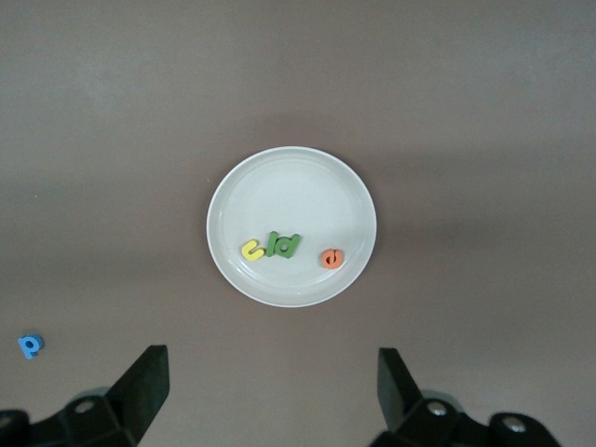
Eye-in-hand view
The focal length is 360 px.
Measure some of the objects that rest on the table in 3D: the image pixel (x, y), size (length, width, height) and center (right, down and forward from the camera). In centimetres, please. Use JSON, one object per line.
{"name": "white plate", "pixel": [310, 193], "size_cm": [19.3, 19.3, 2.1], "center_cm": [-0.7, 0.7, 43.5]}

